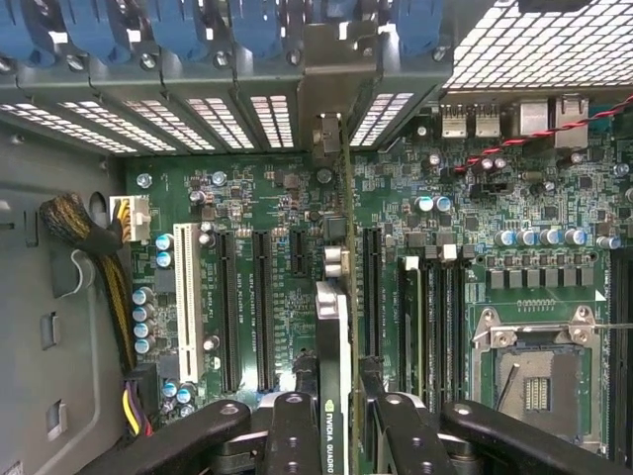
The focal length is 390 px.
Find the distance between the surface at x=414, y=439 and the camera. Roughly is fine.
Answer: 8cm.
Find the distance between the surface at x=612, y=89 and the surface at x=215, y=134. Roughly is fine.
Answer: 19cm.
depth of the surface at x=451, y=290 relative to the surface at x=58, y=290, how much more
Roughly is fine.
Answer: 5cm.
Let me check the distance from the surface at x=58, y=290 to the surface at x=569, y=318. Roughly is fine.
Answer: 27cm.
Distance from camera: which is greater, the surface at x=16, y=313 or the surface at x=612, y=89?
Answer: The surface at x=612, y=89.
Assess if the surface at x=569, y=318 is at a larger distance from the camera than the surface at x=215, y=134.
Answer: Yes.
